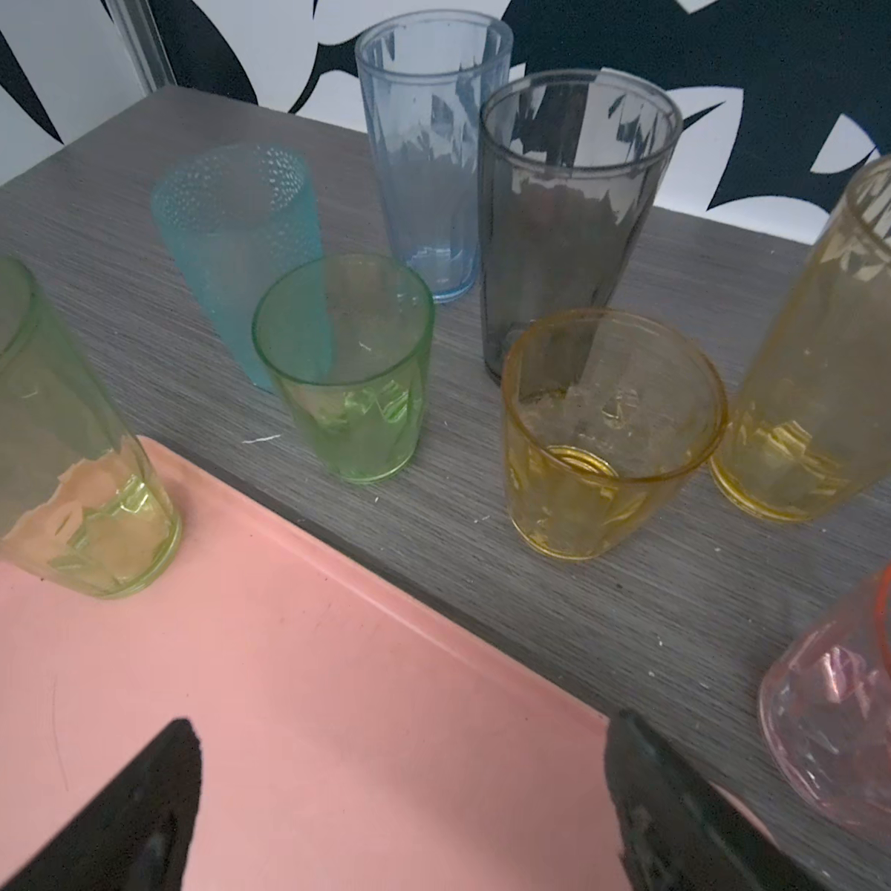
To be level with the tray at x=402, y=762, the gripper must still advance 3 inches.
In the end effector frame, the vertical misalignment between the approach axis and the tray at x=402, y=762 is 5 inches down.
